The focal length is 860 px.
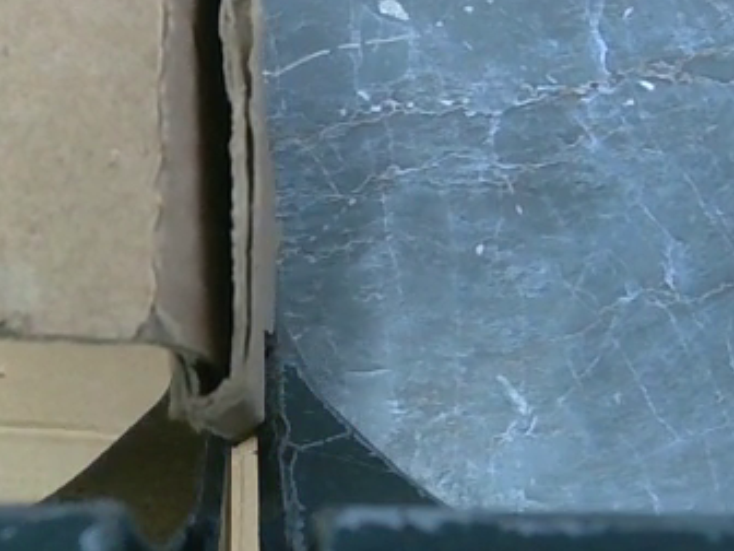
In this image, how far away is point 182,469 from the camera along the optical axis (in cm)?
8.5

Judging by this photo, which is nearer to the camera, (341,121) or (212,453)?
(212,453)

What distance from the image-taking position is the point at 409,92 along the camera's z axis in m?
0.248

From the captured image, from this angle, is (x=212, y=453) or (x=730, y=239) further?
(x=730, y=239)

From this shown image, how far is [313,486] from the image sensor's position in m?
0.082

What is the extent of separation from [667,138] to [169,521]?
0.702ft

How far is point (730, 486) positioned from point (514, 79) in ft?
0.411

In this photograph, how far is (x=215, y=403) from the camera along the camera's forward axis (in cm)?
9.5

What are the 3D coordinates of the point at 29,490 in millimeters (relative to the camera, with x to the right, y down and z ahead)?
(-95, 60, 230)

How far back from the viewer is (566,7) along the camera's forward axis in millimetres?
252

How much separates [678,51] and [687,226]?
0.164ft

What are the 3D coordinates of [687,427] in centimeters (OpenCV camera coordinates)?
(8.5, 4.1, 24.4)

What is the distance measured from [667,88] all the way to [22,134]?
8.51 inches

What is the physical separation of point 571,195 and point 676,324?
4.5cm

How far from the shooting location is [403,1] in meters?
0.250

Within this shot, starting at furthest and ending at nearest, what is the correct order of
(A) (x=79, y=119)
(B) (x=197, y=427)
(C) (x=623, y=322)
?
(C) (x=623, y=322), (B) (x=197, y=427), (A) (x=79, y=119)

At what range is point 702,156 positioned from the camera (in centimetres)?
25.0

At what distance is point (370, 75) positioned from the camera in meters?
0.248

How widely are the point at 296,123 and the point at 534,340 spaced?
3.56 inches

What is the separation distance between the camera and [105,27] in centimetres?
7.6

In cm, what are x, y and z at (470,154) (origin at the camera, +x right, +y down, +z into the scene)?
(2.9, -3.5, 24.7)

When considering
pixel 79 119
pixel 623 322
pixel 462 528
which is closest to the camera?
pixel 462 528
